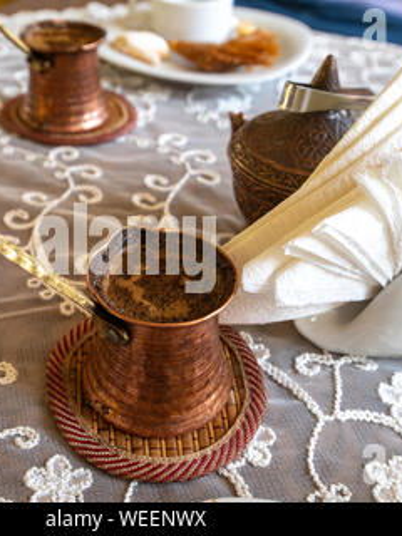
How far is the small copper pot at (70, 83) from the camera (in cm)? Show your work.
Edges: (64, 19), (64, 133)
True span ≈ 13.2 cm
Span in pixels = 133 − 19 = 114 px
Focal length ≈ 590 px
Depth = focal length × true span / span in pixels = 590 × 13.2 / 114 = 68.3 cm
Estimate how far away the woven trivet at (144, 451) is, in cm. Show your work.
Edges: (46, 401), (267, 401)
True span ≈ 13.6 cm
Span in pixels = 267 − 46 = 221 px
Depth = focal length × true span / span in pixels = 590 × 13.6 / 221 = 36.3 cm
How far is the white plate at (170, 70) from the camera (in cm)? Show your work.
Edges: (101, 47), (312, 47)
True span ≈ 29.5 cm
Span in pixels = 312 − 101 = 211 px
Depth = focal length × true span / span in pixels = 590 × 29.5 / 211 = 82.5 cm
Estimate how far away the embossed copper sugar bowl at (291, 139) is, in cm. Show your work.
Edges: (232, 190), (372, 90)
True span ≈ 13.0 cm
Span in pixels = √((372 − 232)² + (190 − 90)²) = 172 px
Depth = focal length × true span / span in pixels = 590 × 13.0 / 172 = 44.6 cm
